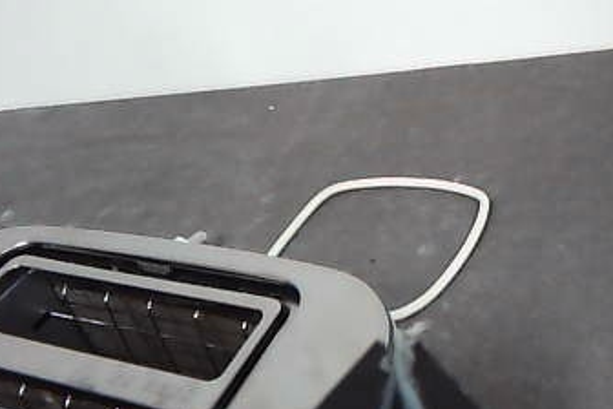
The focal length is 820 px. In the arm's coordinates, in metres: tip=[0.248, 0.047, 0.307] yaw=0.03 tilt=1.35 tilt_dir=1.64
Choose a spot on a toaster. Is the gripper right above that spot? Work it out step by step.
Toaster: pixel (86, 367)
Where the gripper would land: below the picture
Error right in the picture ≈ -0.144 m
Error up in the picture ≈ 0.127 m
Picture right, in the arm's axes = (cos(yaw), sin(yaw)) = (cos(0.03), sin(0.03)) = (1.000, 0.030)
Picture up, in the arm's axes = (-sin(yaw), cos(yaw)) = (-0.030, 1.000)
Move = error right * picture right + error up * picture up = -0.144 * (1.000, 0.030) + 0.127 * (-0.030, 1.000) = (-0.148, 0.123) m
Goal = tip + move = (0.248, 0.047) + (-0.148, 0.123) = (0.100, 0.170) m
Length of the move = sqrt((-0.148)^2 + 0.123^2) = 0.192 m
Lined up (within 0.02 m)? 0.192 >= 0.02, so no
